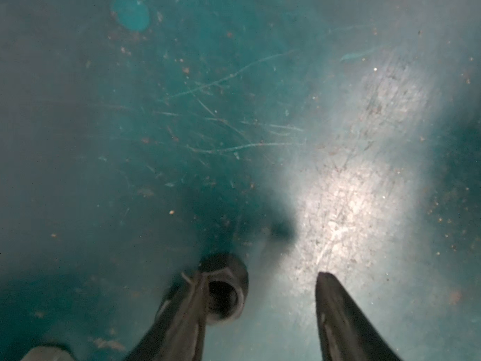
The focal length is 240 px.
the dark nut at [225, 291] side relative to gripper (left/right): Left
